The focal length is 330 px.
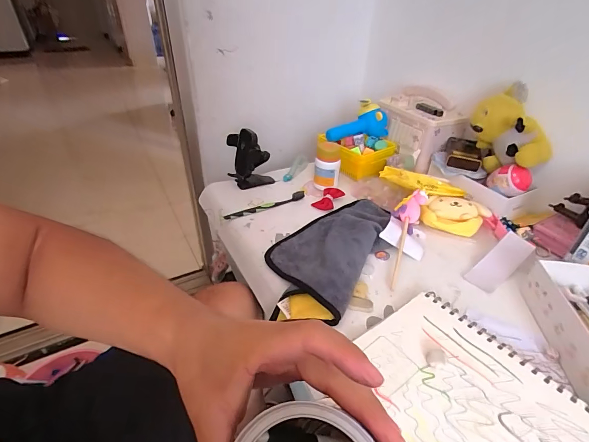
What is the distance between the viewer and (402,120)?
700mm

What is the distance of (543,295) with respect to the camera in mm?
429

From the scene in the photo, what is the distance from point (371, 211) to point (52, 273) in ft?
1.63

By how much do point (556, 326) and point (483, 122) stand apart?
35.1cm

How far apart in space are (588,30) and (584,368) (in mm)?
527

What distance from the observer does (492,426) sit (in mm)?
324

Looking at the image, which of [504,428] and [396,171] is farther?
[396,171]

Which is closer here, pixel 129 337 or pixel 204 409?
pixel 204 409

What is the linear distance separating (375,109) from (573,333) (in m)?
0.51

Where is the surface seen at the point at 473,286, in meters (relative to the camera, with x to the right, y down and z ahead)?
(0.265, 0.096, 0.487)

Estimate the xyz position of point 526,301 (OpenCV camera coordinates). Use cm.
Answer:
(31.7, 11.0, 45.1)

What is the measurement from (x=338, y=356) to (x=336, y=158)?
0.53 metres

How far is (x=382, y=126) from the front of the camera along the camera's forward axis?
2.406ft

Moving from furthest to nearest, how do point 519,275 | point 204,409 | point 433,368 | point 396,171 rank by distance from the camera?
point 396,171, point 519,275, point 433,368, point 204,409

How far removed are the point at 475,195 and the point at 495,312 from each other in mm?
245

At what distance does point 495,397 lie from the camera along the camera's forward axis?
34.5cm

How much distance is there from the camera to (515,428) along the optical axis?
0.32 metres

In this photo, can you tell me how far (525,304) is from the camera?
45.7cm

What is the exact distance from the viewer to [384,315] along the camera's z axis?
0.44 metres

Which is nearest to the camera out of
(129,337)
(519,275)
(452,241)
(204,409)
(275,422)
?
(275,422)

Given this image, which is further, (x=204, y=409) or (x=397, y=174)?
(x=397, y=174)

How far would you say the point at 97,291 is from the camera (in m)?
0.26

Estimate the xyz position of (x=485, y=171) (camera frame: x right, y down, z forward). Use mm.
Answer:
(357, -93, 618)
